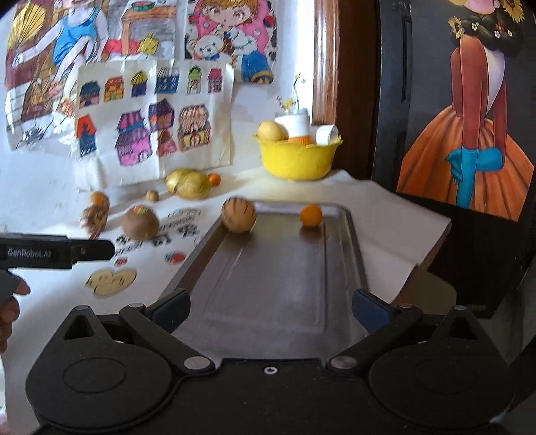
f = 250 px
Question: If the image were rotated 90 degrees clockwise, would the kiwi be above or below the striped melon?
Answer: above

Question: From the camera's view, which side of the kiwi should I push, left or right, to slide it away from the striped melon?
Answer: right

